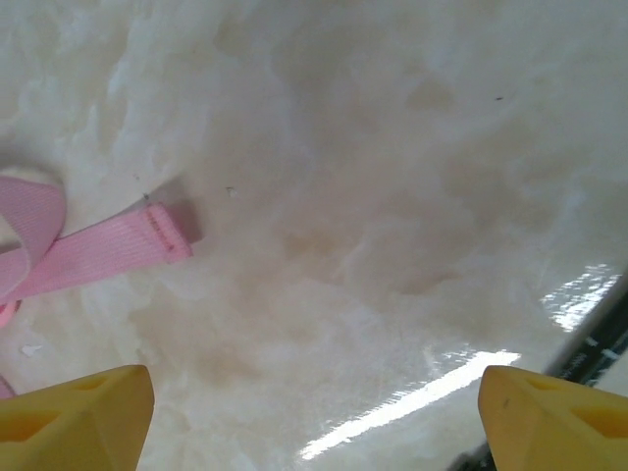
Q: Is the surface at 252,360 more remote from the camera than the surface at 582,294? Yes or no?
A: Yes.
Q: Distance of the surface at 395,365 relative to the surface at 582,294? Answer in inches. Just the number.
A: 2.6
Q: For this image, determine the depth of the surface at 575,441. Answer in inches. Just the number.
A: 2.4
